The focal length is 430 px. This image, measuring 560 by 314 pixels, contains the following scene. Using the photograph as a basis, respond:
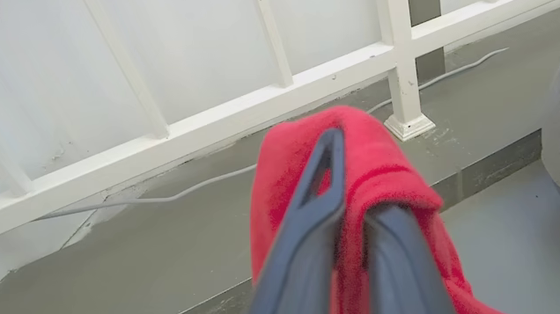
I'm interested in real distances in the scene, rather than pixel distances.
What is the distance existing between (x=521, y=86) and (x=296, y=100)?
1.569 feet

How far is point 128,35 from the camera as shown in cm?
78.8

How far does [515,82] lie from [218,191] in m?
0.62

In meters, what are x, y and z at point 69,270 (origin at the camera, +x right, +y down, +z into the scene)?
(-0.346, 0.186, 0.768)

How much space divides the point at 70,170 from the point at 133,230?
0.642ft

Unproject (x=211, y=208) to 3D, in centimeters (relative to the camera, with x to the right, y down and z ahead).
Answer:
(-11.8, 8.8, 78.6)

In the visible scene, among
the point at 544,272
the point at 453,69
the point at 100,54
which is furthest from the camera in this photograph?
the point at 453,69

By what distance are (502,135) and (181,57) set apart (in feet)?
2.01

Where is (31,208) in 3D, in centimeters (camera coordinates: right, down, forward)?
(-33.6, 6.9, 62.7)

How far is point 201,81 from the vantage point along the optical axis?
2.897 ft

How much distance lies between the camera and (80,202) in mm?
708

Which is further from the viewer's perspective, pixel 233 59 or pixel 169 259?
pixel 233 59

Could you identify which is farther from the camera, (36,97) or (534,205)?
(36,97)

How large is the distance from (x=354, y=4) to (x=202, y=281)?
2.050 ft

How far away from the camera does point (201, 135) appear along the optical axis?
0.65 m

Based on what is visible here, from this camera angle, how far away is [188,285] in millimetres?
670

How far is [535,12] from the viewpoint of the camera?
0.97 m

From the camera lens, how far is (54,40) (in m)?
0.76

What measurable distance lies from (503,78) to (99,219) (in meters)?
0.84

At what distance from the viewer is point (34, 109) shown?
0.81 m

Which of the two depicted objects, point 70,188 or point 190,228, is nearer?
point 70,188

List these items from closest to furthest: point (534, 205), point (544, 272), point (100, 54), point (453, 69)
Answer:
point (544, 272)
point (534, 205)
point (100, 54)
point (453, 69)

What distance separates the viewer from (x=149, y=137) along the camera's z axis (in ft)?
2.13
